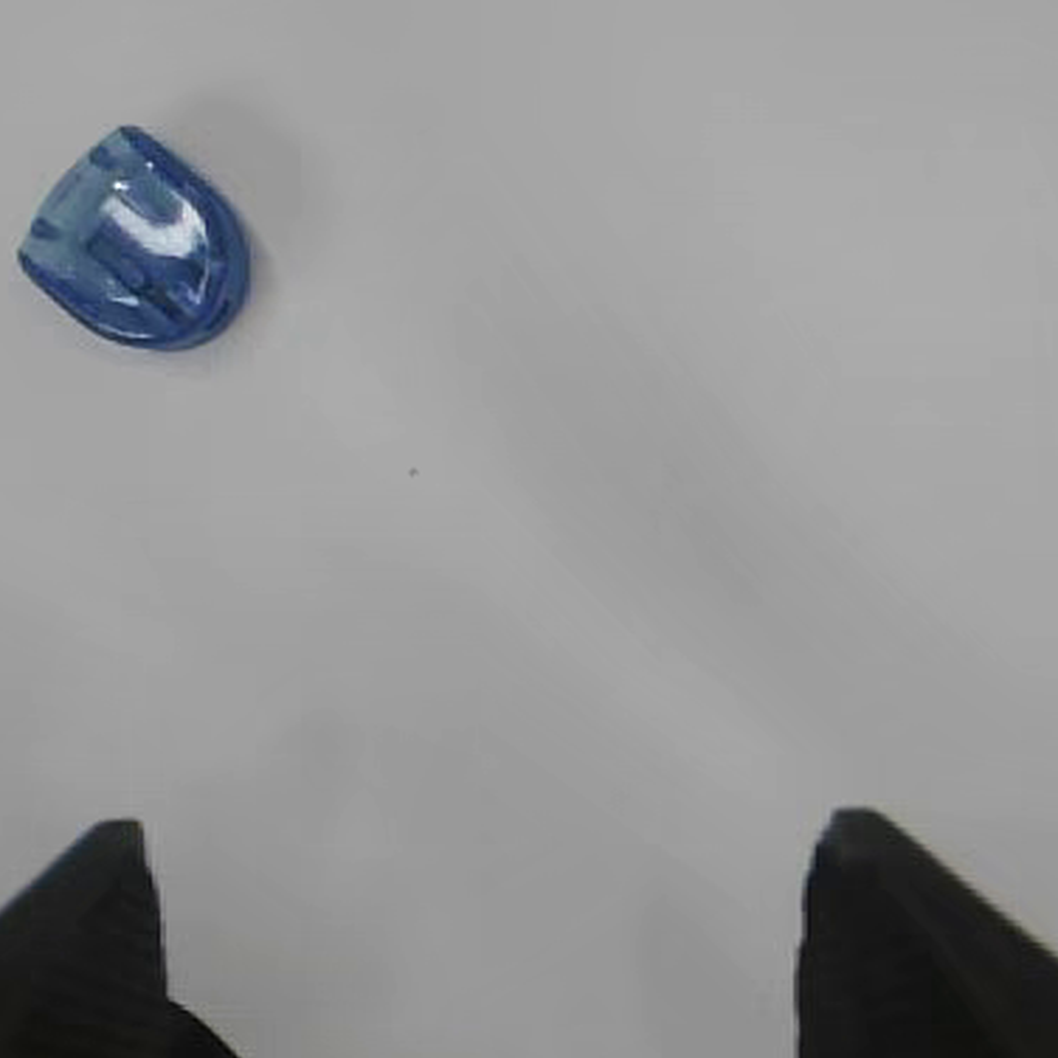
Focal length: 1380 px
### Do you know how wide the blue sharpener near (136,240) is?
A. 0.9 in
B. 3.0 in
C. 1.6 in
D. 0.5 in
C

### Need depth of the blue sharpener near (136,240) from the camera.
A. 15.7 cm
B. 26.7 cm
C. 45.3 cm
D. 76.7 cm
B

